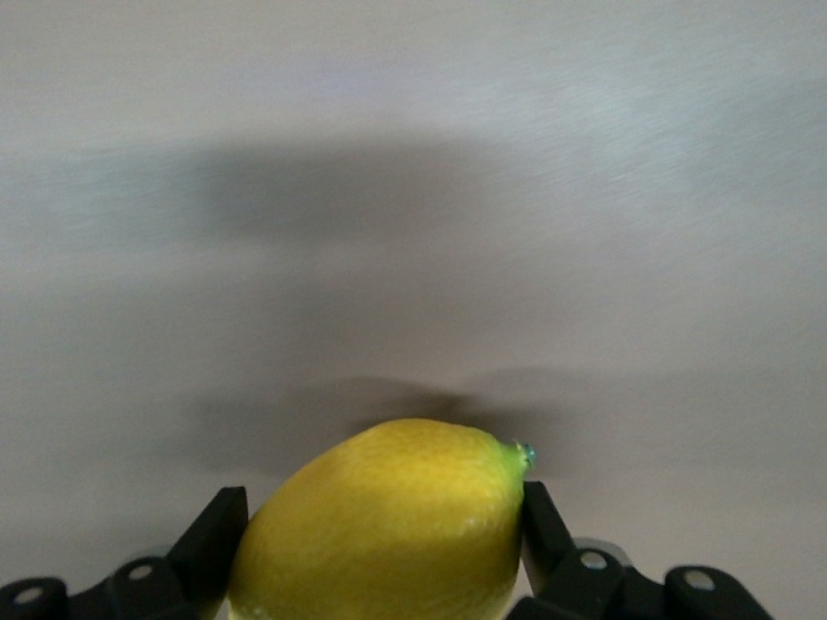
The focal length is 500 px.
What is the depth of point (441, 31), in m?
0.142
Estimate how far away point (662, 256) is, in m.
0.156
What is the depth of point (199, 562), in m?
0.117
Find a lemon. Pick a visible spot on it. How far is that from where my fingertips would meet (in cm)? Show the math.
Where the fingertips would meet: pixel (383, 494), depth: about 16.4 cm
Lemon: pixel (394, 526), depth: about 11.5 cm
Forward = object depth - fingertip depth = 11.5 - 16.4 = -4.9 cm
Right of the fingertips: about 0.6 cm
Down from the fingertips: about -1.0 cm
Total distance = sqrt(forward^2 + right^2 + down^2) = sqrt((-4.9)^2 + 0.6^2 + (-1.0)^2) = 5.0 cm
